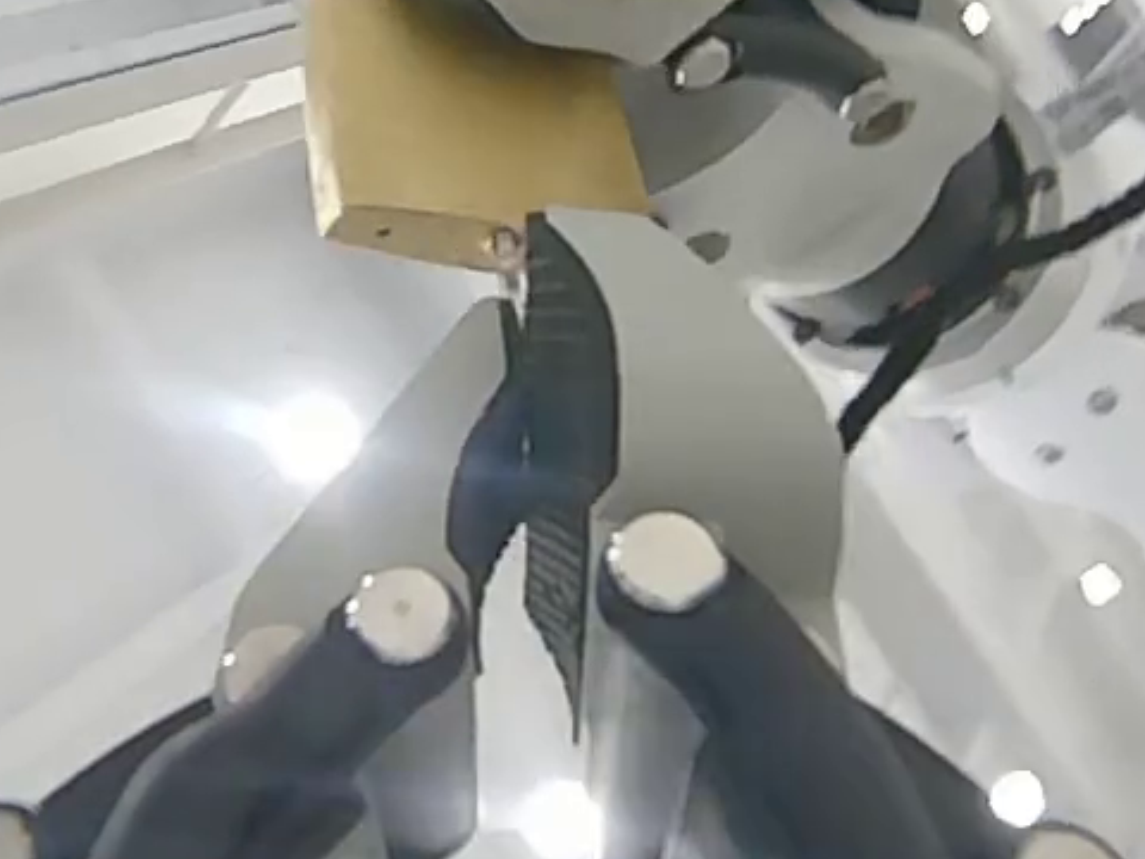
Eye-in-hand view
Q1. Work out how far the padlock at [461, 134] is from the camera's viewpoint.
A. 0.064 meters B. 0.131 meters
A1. B. 0.131 meters

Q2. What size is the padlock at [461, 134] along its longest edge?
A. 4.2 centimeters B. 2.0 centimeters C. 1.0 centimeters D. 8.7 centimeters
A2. A. 4.2 centimeters

